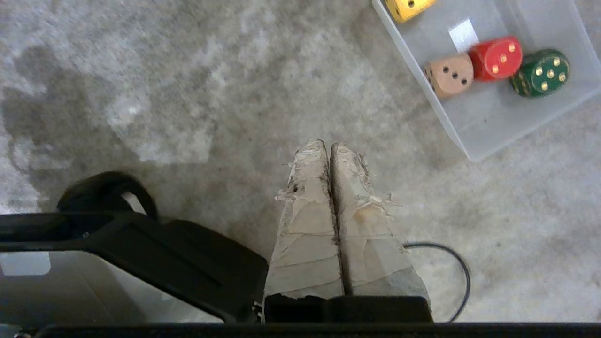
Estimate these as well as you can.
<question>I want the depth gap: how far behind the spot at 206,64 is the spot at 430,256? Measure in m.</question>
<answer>Around 0.082 meters.</answer>
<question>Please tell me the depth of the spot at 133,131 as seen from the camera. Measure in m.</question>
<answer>Around 0.497 meters.</answer>
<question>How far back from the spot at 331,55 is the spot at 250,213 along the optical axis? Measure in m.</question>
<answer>Around 0.090 meters.</answer>
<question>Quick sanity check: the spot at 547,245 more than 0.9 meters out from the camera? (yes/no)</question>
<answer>No.</answer>
